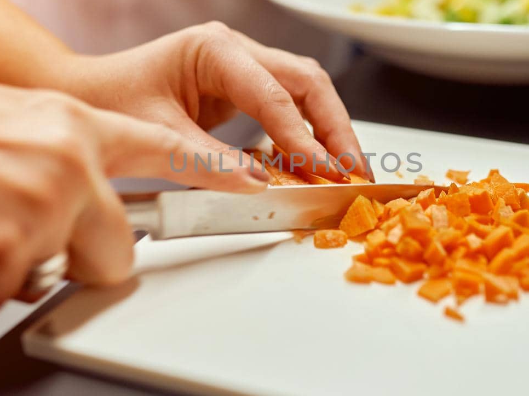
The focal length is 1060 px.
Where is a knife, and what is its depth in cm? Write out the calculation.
Position in the image: (252, 209)
Edge pixels: (128, 217), (447, 188)
Size in pixels = √((447 - 128)² + (217 - 188)²) = 320 px
Physical size ≈ 14.0 cm
Depth = focal length × physical size / size in pixels = 1060 × 14.0 / 320 = 46.4 cm
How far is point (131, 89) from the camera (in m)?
0.534
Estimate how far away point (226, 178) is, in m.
0.437
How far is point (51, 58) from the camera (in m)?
0.556
